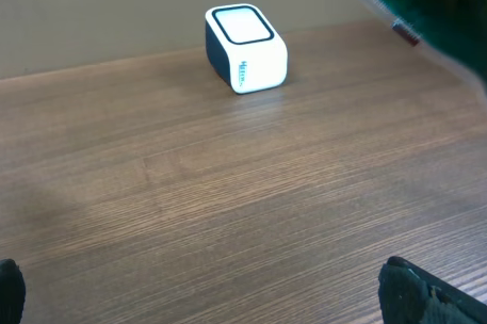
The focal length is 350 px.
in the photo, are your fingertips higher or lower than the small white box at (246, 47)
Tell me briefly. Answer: The fingertips are lower in the photo.
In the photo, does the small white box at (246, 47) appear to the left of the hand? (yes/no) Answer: no
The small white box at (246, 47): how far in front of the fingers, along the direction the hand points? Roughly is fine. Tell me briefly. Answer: Close to 41 cm.
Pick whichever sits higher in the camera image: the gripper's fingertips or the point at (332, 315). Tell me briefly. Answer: In the camera image, the gripper's fingertips appear higher than the point at (332, 315).
